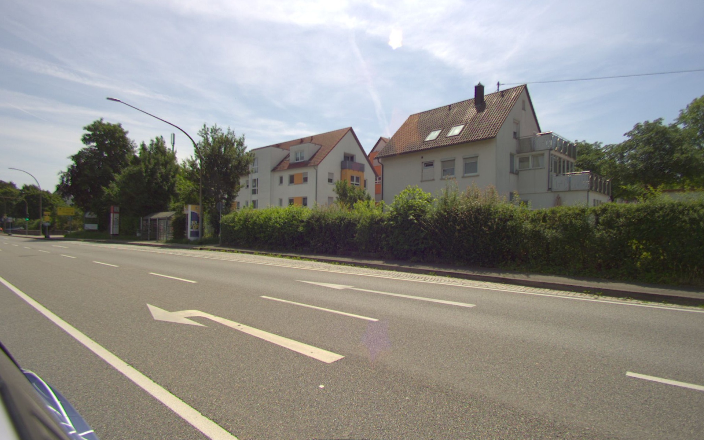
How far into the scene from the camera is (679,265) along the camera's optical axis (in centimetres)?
779

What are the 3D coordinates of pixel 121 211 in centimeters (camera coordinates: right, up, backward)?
(-2504, 79, -4077)

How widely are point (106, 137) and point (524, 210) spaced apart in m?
49.2

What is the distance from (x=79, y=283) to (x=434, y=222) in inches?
410

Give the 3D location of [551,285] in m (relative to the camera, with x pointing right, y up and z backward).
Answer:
(4.61, -1.45, -8.24)

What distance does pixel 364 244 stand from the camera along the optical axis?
50.2 ft

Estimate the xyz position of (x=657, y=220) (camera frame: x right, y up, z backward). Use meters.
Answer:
(6.73, -0.04, -7.91)

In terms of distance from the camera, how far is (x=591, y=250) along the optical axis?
29.8ft

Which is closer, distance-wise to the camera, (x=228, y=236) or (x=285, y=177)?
(x=228, y=236)

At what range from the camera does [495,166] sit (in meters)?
25.1

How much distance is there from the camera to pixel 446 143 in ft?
90.0

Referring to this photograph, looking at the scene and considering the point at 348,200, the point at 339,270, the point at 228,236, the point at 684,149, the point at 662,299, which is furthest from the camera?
the point at 684,149

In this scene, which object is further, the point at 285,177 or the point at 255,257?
the point at 285,177

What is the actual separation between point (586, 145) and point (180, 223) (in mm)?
50274

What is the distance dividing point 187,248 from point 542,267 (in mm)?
22427

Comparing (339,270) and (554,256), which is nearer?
(554,256)

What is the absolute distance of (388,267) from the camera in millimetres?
12173

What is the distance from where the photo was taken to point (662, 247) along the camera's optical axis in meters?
7.89

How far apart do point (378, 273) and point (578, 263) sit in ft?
17.4

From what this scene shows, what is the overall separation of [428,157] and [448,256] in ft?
60.1

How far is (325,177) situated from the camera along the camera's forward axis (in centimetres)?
4259

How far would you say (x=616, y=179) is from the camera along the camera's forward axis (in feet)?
119

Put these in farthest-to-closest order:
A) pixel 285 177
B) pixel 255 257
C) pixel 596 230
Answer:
pixel 285 177 → pixel 255 257 → pixel 596 230
